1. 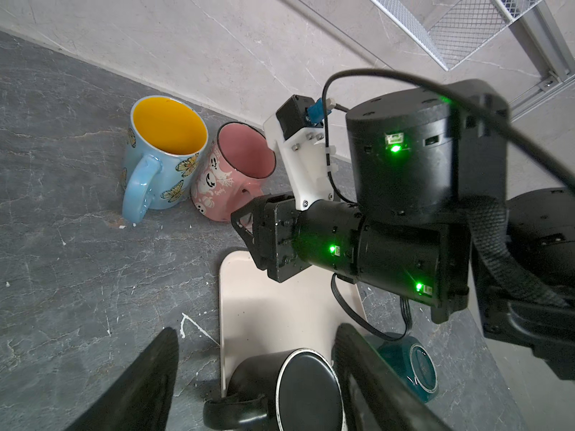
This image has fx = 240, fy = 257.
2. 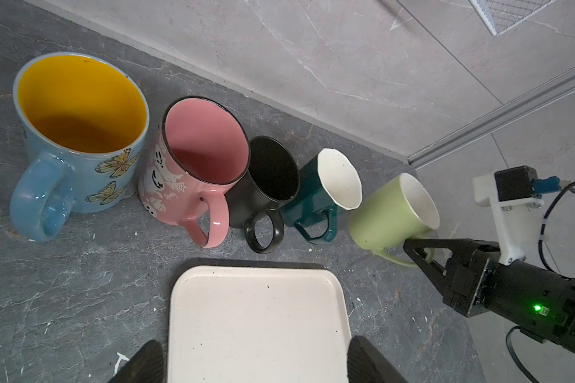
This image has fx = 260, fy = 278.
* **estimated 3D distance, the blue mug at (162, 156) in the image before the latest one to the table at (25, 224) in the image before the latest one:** 0.16 m
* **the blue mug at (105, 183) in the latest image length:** 0.13 m
